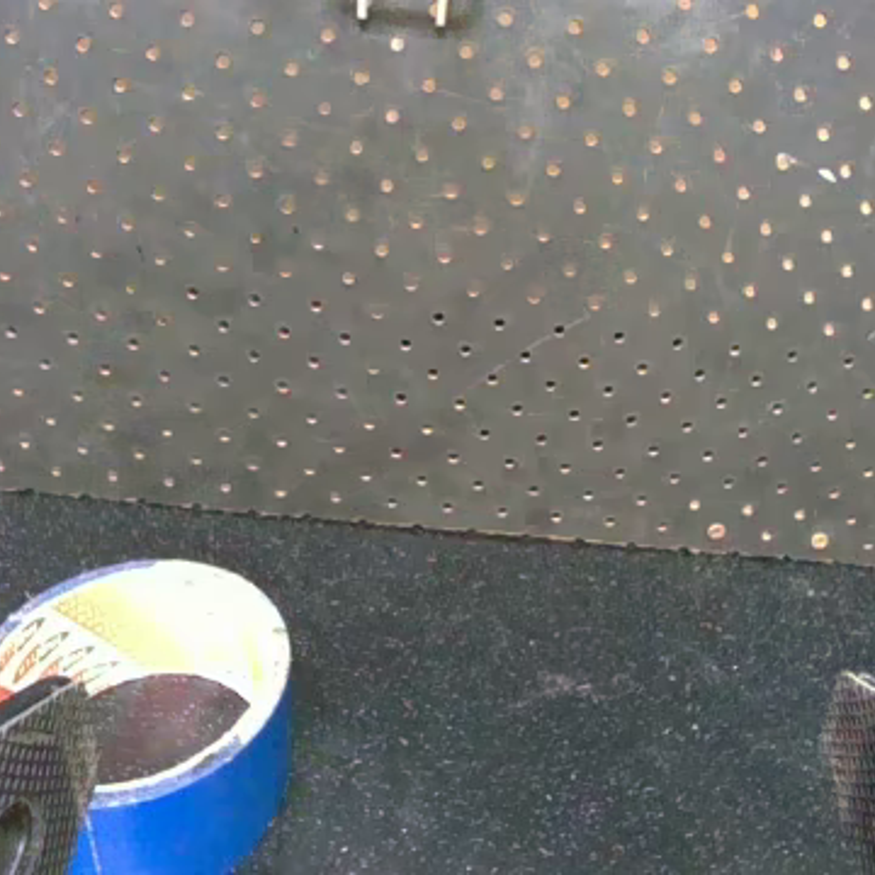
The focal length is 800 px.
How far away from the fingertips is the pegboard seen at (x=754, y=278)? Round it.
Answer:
28 cm.
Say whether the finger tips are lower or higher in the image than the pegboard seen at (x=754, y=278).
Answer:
Lower.
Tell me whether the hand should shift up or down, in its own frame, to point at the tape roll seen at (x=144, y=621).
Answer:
Down.
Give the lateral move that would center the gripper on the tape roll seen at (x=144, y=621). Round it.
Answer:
11 cm to the left.
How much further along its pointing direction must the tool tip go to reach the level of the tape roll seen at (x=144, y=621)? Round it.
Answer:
14 cm.
